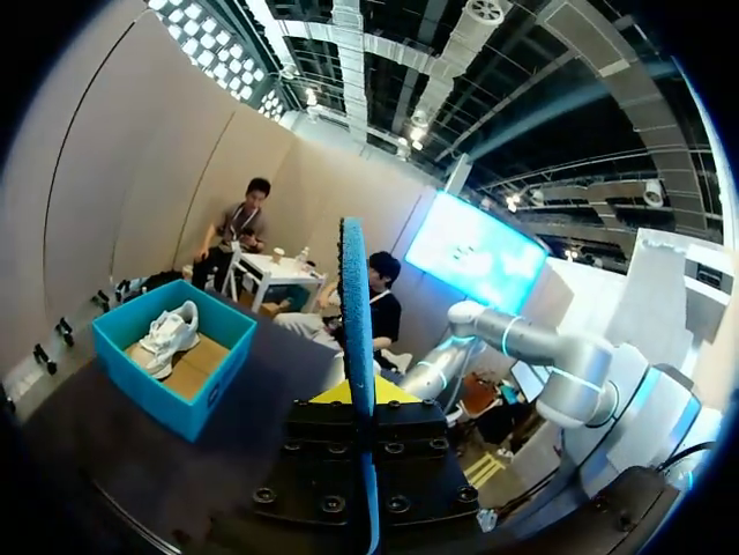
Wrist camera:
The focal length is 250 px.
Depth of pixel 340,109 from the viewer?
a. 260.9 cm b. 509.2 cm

b

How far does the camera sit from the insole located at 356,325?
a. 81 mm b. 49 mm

a

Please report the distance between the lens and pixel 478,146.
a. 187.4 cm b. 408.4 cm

b

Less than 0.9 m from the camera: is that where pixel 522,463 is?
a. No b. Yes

a

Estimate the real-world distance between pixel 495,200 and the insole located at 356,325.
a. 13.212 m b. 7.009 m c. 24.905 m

b

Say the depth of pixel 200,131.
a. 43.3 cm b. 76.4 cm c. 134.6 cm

c

